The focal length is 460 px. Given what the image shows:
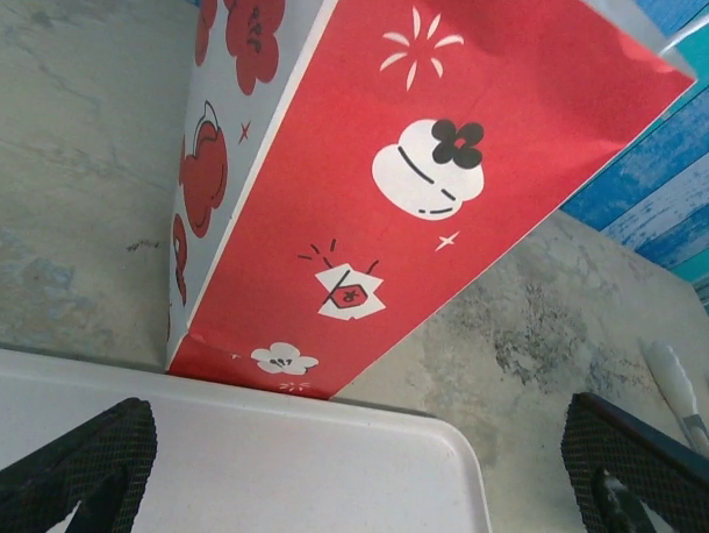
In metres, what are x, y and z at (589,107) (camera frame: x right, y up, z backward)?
(0.075, 0.051, -0.143)

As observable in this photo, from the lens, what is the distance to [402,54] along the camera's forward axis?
130mm

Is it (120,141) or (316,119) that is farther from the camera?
(120,141)

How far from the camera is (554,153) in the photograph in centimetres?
15.5

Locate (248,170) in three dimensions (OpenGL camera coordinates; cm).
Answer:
(-3.8, 3.4, -16.3)

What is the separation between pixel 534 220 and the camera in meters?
0.179

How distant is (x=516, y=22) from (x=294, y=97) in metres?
0.067

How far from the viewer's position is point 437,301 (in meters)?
0.220

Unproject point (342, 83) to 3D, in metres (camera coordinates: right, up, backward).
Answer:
(-0.004, 0.055, -0.136)

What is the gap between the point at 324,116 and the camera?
14.5 centimetres

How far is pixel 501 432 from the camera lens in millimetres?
381

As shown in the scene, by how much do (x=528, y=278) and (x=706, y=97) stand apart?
34.6 centimetres

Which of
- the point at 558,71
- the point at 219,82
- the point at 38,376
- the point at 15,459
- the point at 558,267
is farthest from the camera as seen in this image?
the point at 558,267

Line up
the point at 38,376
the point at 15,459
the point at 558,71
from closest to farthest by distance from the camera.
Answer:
the point at 558,71
the point at 15,459
the point at 38,376

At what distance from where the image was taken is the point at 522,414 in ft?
1.330

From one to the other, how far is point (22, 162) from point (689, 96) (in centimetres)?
73.1

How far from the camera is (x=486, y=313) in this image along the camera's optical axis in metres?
0.460

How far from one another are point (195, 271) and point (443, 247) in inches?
4.69

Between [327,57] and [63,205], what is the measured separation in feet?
0.823

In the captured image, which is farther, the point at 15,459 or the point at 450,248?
the point at 15,459

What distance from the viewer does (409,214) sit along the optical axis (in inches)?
6.92

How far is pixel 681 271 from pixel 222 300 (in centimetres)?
90.0

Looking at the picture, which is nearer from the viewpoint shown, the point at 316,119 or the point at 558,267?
the point at 316,119
